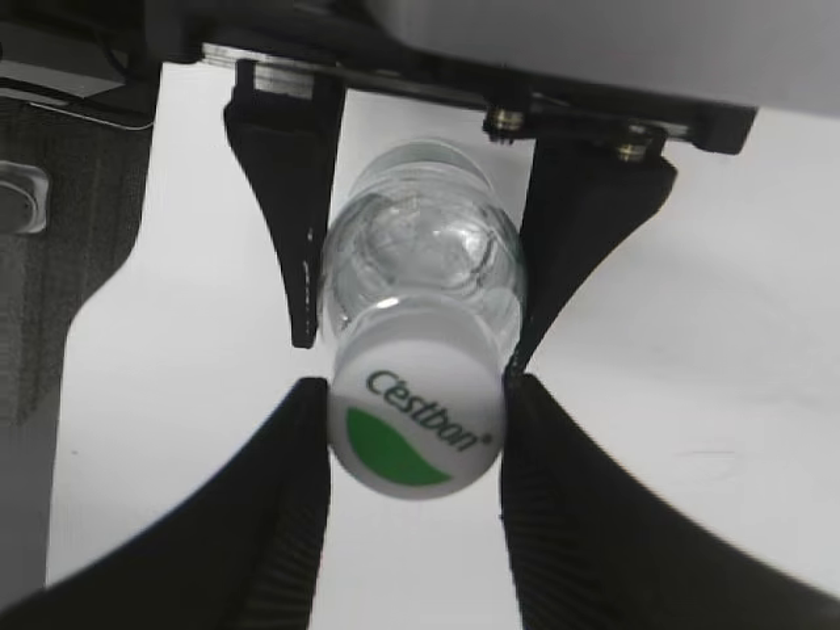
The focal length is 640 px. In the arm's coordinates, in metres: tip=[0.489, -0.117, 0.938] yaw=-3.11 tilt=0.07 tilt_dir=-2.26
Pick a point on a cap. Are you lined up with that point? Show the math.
Cap: at (416, 431)
Where the gripper would land: (416, 426)
Offset right in the image ≈ -0.001 m
Offset up in the image ≈ 0.009 m
Image right, in the arm's axes = (cos(yaw), sin(yaw)) = (cos(-3.11), sin(-3.11)) = (-1.000, -0.032)
Image up, in the arm's axes = (-sin(yaw), cos(yaw)) = (0.032, -1.000)
Move = offset right * image right + offset up * image up = -0.001 * (-1.000, -0.032) + 0.009 * (0.032, -1.000) = (0.001, -0.009) m
Target = tip + move = (0.489, -0.117) + (0.001, -0.009) = (0.490, -0.126) m
Distance to move = sqrt(0.001^2 + (-0.009)^2) = 0.009 m
Lined up (within 0.02 m)? 0.009 < 0.02, so yes
